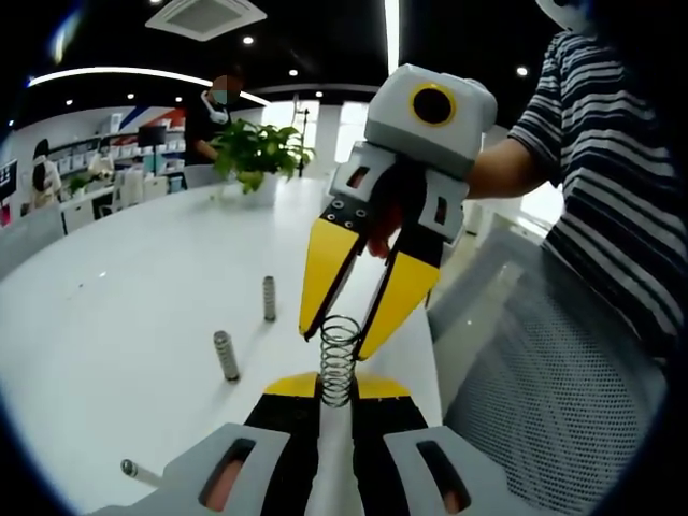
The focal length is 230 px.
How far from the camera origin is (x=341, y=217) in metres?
0.105

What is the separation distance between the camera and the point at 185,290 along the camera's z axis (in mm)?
281

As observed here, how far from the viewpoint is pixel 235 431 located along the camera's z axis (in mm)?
51

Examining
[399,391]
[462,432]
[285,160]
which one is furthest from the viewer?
[285,160]

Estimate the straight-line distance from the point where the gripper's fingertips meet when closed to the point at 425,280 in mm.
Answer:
66

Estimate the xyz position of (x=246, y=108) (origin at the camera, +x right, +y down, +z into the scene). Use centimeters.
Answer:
(-231.3, -390.0, 426.1)

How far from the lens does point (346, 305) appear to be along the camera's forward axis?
31.0 cm

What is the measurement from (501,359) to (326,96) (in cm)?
544.9

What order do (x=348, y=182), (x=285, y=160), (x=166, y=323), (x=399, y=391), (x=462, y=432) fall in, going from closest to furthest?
1. (x=399, y=391)
2. (x=348, y=182)
3. (x=462, y=432)
4. (x=166, y=323)
5. (x=285, y=160)

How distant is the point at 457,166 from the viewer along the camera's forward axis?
129 millimetres

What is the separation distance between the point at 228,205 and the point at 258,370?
0.736 metres

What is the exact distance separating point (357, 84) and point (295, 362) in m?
4.995

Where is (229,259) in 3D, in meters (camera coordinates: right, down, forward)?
(-0.206, -0.013, 0.387)

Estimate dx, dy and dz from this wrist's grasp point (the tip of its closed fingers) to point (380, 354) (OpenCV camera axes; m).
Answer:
(0.040, 0.038, 0.119)

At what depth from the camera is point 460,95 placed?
0.092 meters

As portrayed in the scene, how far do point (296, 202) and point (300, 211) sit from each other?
0.506 ft

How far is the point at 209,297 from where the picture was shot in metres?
0.280

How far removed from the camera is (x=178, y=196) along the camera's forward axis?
91.2 centimetres

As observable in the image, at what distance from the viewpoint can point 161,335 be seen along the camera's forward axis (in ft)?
0.644

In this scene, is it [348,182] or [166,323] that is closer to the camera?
[348,182]

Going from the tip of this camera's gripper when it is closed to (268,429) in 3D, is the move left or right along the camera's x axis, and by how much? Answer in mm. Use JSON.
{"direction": "left", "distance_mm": 27}

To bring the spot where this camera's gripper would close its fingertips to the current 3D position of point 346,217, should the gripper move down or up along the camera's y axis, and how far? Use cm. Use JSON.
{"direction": "up", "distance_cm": 8.2}

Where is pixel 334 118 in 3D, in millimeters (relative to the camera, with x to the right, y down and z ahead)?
(-127, -3206, 4203)

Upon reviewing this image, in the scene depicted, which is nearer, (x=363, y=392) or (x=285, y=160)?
(x=363, y=392)

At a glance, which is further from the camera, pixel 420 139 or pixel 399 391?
pixel 420 139

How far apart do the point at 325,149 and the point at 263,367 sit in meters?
5.035

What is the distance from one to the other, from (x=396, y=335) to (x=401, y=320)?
196mm
